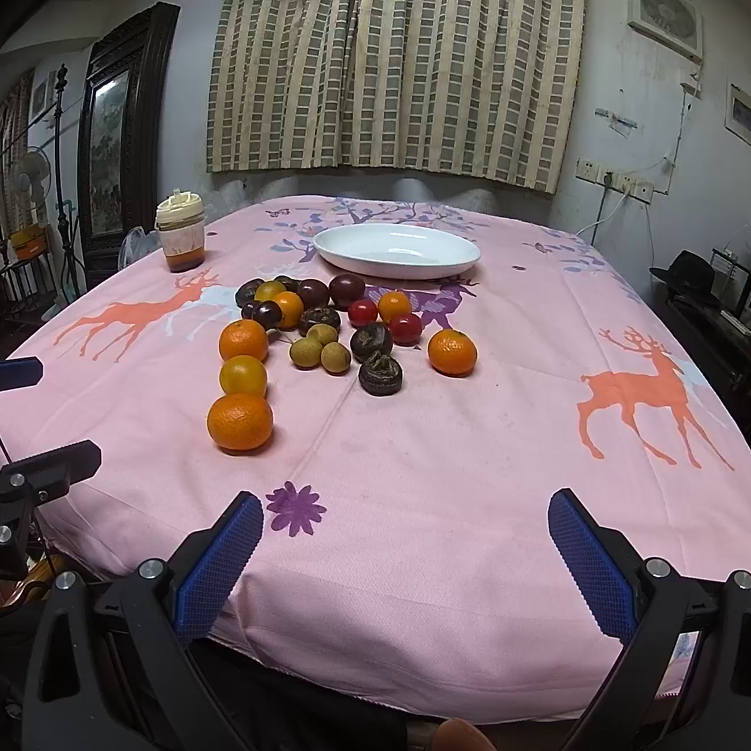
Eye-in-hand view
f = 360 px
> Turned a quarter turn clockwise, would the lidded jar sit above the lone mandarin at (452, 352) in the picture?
yes
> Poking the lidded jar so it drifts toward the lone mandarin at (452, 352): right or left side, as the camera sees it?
left
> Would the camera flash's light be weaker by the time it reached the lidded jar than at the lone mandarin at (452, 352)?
yes
